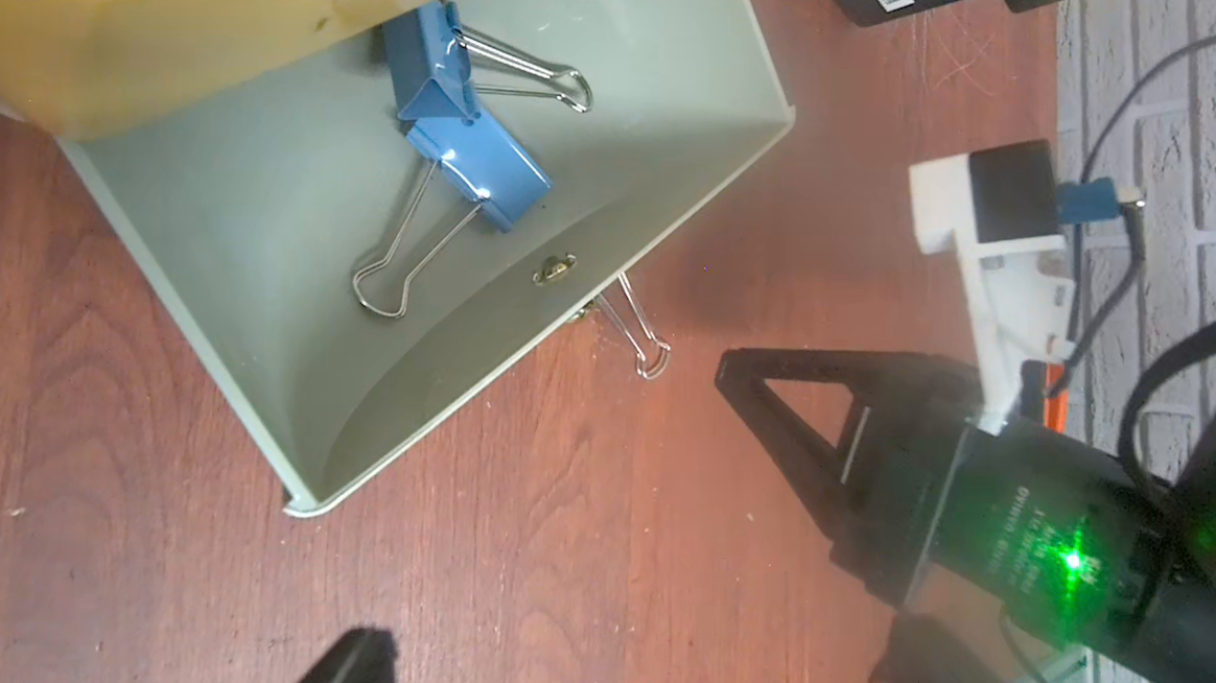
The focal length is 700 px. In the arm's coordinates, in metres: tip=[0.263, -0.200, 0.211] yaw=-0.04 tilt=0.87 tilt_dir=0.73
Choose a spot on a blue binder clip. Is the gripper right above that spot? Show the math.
Blue binder clip: at (499, 178)
Spot straight below the gripper: (278, 440)
Error right in the image ≈ 0.066 m
Error up in the image ≈ 0.090 m
Image right, in the arm's axes = (cos(yaw), sin(yaw)) = (cos(-0.04), sin(-0.04)) = (0.999, -0.040)
Image up, in the arm's axes = (-sin(yaw), cos(yaw)) = (0.040, 0.999)
Move = error right × image right + error up × image up = 0.066 × (0.999, -0.040) + 0.090 × (0.040, 0.999) = (0.070, 0.087) m
Goal = tip + move = (0.263, -0.200) + (0.070, 0.087) = (0.333, -0.113) m
Distance to move = √(0.070² + 0.087²) = 0.112 m
Lined up (within 0.02 m)? 0.112 ≥ 0.02, so no
